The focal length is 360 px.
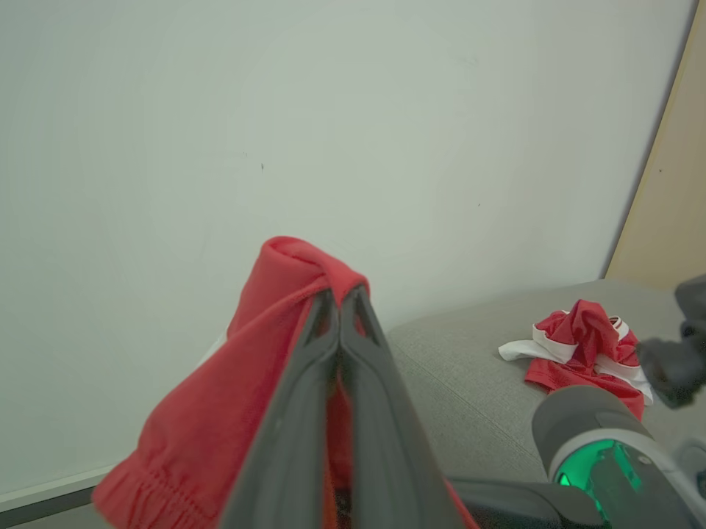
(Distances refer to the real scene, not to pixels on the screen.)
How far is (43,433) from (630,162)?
67.47 inches

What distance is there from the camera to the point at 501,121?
82.9 cm

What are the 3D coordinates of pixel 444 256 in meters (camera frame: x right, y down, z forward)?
(0.228, -0.020, 0.891)

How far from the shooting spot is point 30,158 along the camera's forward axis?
1.377 feet

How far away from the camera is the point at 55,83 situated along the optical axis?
410mm

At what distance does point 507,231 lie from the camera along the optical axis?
3.233ft

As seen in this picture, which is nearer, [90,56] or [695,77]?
[90,56]

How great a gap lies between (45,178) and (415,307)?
0.758 m

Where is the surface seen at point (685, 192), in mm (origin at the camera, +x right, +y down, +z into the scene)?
(1012, -218, 1084)

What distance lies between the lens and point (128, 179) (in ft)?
1.595

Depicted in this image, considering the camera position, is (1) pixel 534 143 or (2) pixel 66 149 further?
(1) pixel 534 143

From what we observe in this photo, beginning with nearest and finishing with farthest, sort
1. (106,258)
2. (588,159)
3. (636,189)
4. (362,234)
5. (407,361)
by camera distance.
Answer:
(106,258) → (407,361) → (362,234) → (588,159) → (636,189)

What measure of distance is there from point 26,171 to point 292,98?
37.7 centimetres

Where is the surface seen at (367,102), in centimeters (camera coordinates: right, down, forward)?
(2.7, -28.6, 64.3)

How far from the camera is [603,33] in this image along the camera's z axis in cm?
89.6

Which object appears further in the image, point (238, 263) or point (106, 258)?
point (238, 263)

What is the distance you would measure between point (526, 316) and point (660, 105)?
0.999 metres

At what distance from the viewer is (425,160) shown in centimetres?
75.8

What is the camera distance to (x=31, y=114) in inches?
16.00

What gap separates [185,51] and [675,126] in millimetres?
1367

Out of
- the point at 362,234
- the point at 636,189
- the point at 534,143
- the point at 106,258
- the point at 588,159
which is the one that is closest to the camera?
the point at 106,258

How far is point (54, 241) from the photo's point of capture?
46.1 centimetres

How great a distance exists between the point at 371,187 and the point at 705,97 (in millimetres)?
1098
